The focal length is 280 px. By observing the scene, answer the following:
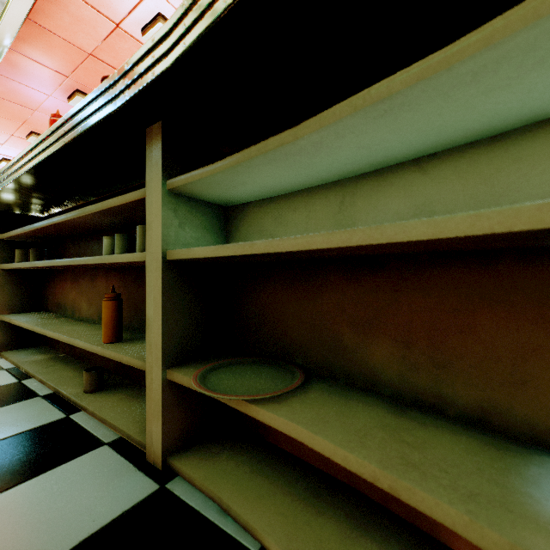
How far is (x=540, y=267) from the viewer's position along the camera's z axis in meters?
0.46

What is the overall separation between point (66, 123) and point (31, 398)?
49.1 inches

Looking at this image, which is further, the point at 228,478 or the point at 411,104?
the point at 228,478

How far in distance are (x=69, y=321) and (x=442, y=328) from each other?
1972mm

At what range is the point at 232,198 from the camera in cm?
93

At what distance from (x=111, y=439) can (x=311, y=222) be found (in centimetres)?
103

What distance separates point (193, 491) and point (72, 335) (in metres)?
0.98

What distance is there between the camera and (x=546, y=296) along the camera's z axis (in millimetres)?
455

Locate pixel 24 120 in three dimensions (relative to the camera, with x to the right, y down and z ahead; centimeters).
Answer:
(-428, -264, 470)

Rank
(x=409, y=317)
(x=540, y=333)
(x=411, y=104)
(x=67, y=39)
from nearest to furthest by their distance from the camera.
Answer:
(x=411, y=104)
(x=540, y=333)
(x=409, y=317)
(x=67, y=39)

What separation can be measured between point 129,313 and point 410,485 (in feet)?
4.70

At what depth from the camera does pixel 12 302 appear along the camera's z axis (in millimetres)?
2033

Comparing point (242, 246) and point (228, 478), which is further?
point (228, 478)

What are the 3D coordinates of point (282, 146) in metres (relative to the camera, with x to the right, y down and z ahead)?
(0.01, -0.26, 0.56)

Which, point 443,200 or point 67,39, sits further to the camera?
point 67,39

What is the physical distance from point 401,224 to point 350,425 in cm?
39

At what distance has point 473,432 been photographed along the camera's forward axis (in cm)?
50

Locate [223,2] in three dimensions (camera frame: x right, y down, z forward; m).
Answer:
(-0.09, -0.48, 0.48)

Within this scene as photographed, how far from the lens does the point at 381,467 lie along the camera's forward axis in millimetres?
412

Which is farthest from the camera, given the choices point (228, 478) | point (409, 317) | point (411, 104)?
point (228, 478)

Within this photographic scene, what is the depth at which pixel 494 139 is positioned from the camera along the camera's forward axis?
509mm

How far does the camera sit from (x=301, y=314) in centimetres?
83

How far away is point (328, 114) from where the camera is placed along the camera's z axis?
0.47m
